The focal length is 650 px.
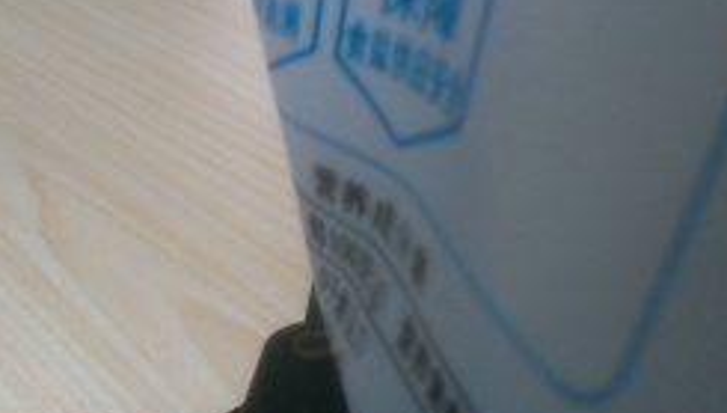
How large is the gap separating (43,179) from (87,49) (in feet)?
0.35

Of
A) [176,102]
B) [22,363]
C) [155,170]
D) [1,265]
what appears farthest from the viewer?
[176,102]

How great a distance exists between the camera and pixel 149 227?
8.75 inches

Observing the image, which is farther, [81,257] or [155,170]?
[155,170]

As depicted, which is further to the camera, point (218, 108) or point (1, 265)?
point (218, 108)

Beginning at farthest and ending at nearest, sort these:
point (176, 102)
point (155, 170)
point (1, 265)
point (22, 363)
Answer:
point (176, 102), point (155, 170), point (1, 265), point (22, 363)

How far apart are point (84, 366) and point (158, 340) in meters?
0.02

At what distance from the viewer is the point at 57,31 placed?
324mm

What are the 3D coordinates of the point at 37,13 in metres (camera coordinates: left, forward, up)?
(0.168, 0.335, 0.100)

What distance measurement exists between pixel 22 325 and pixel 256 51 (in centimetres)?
20.1

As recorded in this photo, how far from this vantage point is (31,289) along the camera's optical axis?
19.3cm

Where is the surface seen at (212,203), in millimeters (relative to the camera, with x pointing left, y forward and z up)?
(55, 238, 1)

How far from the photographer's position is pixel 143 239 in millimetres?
218

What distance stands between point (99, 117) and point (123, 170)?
0.04 m

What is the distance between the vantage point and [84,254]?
0.21 m

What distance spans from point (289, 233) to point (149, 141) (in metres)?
0.08

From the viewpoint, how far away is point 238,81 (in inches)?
12.39

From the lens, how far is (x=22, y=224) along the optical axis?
21.3 centimetres

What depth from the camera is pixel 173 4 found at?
0.37 metres

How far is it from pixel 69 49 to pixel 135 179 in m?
0.11

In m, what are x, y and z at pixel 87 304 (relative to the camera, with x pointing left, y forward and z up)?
(0.081, 0.192, -0.029)

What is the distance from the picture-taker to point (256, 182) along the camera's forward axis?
25.3 cm

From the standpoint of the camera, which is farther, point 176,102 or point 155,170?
point 176,102
